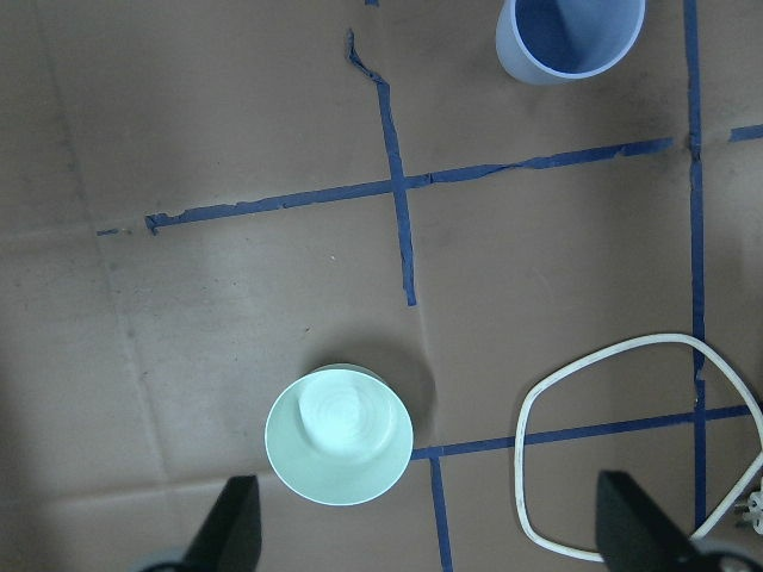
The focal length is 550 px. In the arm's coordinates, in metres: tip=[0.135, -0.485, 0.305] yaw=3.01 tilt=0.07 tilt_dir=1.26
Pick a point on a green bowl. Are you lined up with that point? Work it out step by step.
Green bowl: at (340, 435)
Where the gripper would land: (404, 297)
Error right in the picture ≈ -0.058 m
Error up in the picture ≈ -0.125 m
Picture right, in the arm's axes = (cos(yaw), sin(yaw)) = (cos(3.01), sin(3.01)) = (-0.991, 0.131)
Picture up, in the arm's axes = (-sin(yaw), cos(yaw)) = (-0.131, -0.991)
Move = error right × picture right + error up × picture up = -0.058 × (-0.991, 0.131) + (-0.125) × (-0.131, -0.991) = (0.074, 0.116) m
Goal = tip + move = (0.135, -0.485) + (0.074, 0.116) = (0.209, -0.369) m
Distance to move = √(0.074² + 0.116²) = 0.138 m
Lined up (within 0.02 m)? 0.138 ≥ 0.02, so no
